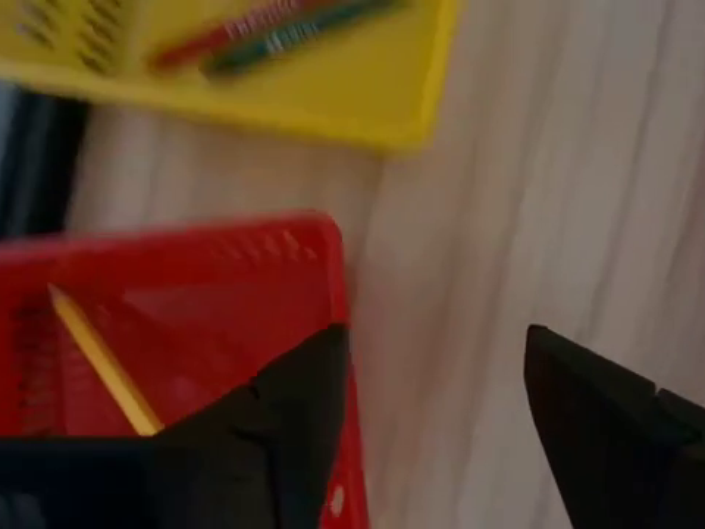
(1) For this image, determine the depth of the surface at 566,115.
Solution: The surface at 566,115 sits about 17.7 cm away.
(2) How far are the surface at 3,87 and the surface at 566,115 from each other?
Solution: They're about 22.5 cm apart.
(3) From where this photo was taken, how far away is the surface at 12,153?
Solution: About 20.5 cm from the camera.
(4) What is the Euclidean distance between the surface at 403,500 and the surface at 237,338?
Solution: 9.3 cm or so.
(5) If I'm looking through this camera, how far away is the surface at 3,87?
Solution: Roughly 20.7 cm.
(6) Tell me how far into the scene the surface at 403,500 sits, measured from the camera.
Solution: 18.6 cm.
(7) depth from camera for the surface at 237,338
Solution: That's 19.7 cm.
